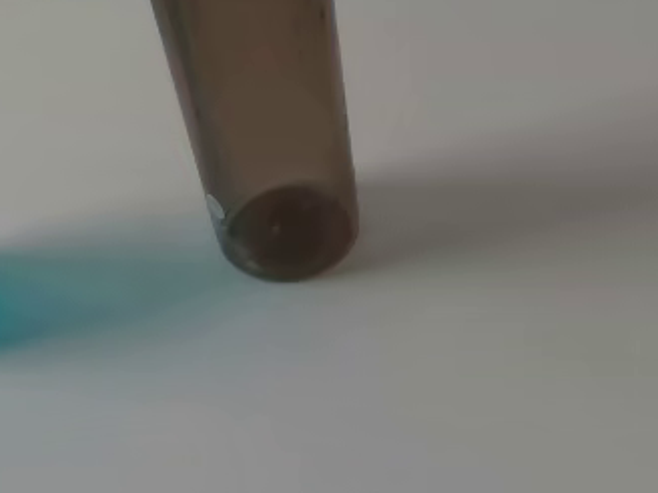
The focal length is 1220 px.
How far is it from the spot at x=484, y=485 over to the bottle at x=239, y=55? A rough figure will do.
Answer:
0.17 meters
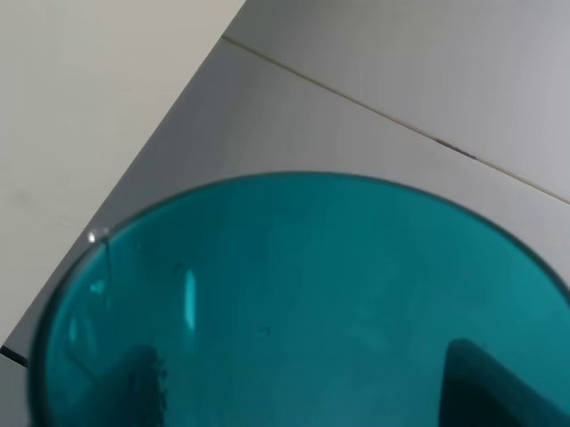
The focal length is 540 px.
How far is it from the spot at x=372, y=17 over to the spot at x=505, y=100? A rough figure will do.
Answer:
0.15 meters
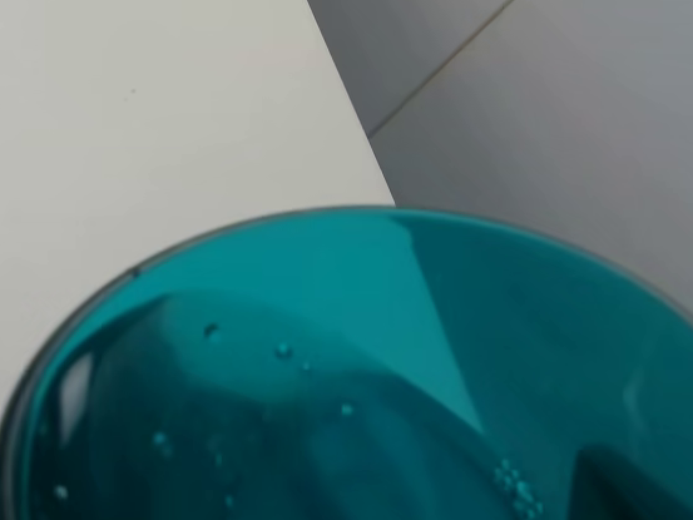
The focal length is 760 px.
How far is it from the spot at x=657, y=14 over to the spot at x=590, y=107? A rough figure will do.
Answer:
0.06 meters
